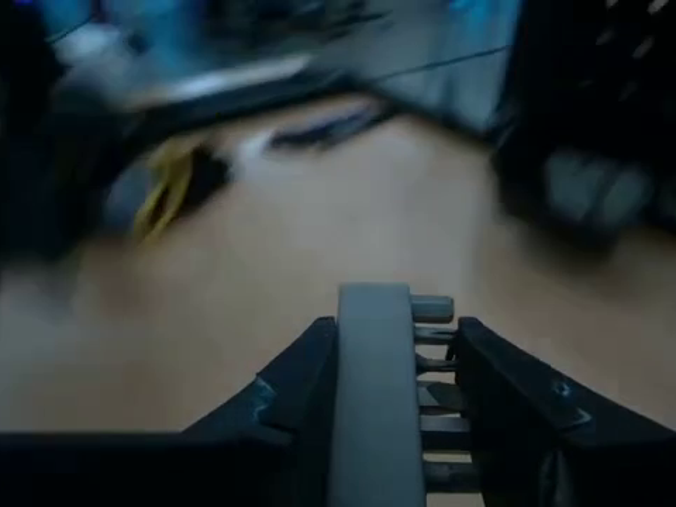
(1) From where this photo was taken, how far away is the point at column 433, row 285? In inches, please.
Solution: 11.9 inches
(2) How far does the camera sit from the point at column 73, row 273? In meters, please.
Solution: 0.317 meters
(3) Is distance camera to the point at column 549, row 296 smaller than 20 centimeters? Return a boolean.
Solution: False
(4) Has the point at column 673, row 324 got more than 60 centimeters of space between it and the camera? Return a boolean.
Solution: False
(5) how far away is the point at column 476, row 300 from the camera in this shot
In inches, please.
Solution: 11.5 inches
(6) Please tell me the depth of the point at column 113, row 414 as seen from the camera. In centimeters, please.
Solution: 22.9 centimeters
